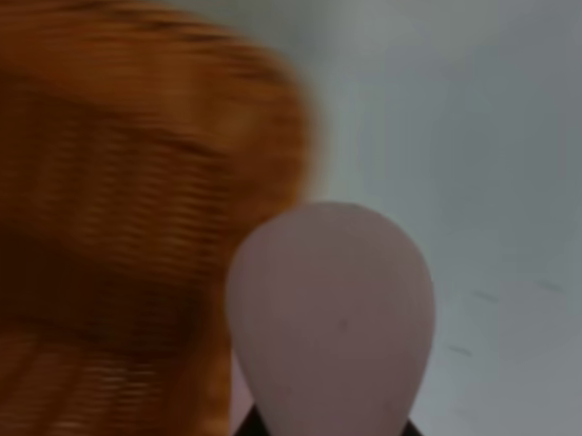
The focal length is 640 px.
Input: Range to the blurred basket located at (x=96, y=251)?
Options: 638 millimetres | 319 millimetres
Output: 319 millimetres
Input: Determine the distance from point (x=512, y=373) to the blurred basket located at (x=96, y=251).
Options: 89 millimetres | 221 millimetres | 140 millimetres
Output: 221 millimetres
Input: What's the depth of point (x=44, y=162) in this frame?
Options: 91 millimetres | 169 millimetres | 49 millimetres | 315 millimetres
Output: 315 millimetres
Input: What's the range from the camera to point (x=512, y=373)?
Options: 1004 millimetres | 578 millimetres | 1746 millimetres | 332 millimetres
Output: 332 millimetres
Input: distance from point (x=237, y=216) to point (x=40, y=230)?
Options: 190 millimetres | 50 millimetres | 25 millimetres | 97 millimetres
Output: 97 millimetres
Input: Point (x=26, y=50): more than 130 millimetres from the lens or not?
Options: No | Yes
Output: Yes
